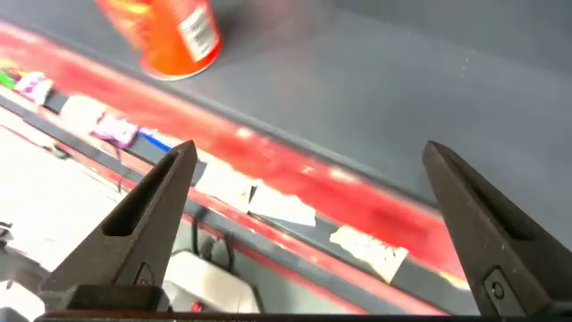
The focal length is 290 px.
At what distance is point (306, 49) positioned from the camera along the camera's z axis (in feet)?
0.791

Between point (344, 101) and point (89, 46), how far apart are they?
0.251 metres

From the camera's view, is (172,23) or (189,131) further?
(189,131)

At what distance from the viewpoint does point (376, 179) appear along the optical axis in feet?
0.628

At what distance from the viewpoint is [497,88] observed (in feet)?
0.715

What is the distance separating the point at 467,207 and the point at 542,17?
10.14 inches

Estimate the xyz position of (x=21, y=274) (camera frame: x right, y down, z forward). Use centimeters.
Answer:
(-29.5, 12.5, 32.5)

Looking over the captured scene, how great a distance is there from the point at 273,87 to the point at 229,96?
3.5cm

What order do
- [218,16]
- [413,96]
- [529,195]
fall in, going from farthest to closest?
1. [218,16]
2. [413,96]
3. [529,195]

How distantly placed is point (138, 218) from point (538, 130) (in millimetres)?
250

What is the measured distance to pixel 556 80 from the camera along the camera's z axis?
8.61 inches

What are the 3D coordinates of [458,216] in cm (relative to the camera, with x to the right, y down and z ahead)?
(5.6, 1.8, 9.6)

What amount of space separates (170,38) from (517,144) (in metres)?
0.249

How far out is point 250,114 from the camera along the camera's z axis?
21.7 cm

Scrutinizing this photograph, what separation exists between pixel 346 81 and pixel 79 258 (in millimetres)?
202

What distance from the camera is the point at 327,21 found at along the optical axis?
25.4cm

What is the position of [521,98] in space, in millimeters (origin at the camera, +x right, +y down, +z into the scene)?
(171, -46, 213)

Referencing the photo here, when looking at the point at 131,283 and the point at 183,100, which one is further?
the point at 183,100

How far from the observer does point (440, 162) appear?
0.356ft

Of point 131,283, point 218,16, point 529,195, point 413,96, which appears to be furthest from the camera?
point 218,16

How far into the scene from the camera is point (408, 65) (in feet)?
0.755

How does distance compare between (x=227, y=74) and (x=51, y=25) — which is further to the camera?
(x=51, y=25)

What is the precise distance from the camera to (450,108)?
21.2 cm
